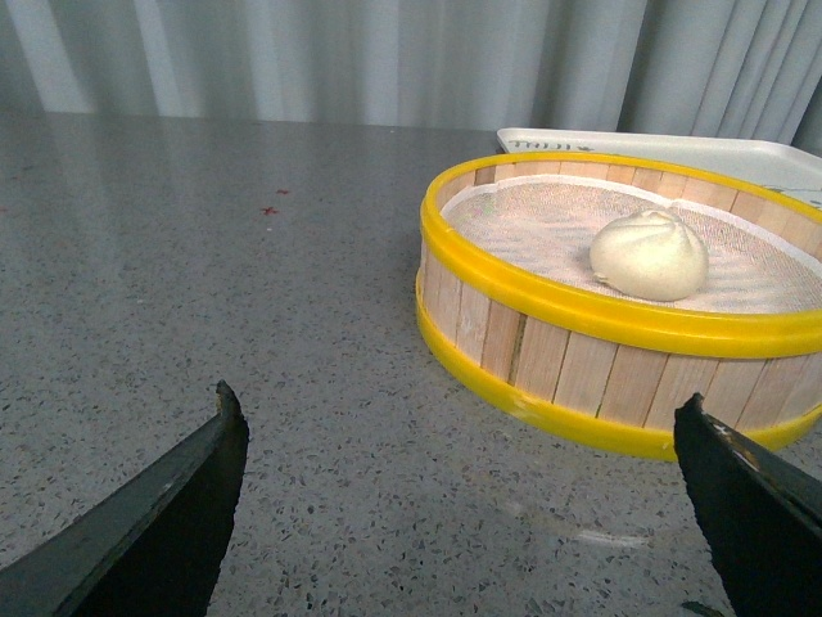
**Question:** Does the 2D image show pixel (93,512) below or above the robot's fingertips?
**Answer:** below

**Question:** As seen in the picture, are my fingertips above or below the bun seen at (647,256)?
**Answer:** below

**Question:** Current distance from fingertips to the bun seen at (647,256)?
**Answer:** 0.189 meters

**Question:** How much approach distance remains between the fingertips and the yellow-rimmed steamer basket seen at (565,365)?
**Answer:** 0.085 meters

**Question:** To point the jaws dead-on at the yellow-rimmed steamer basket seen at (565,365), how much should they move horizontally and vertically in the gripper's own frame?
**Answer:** 0.052 meters right, 0.047 meters down

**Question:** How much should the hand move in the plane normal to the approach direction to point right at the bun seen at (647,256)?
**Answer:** 0.108 meters right, 0.030 meters down

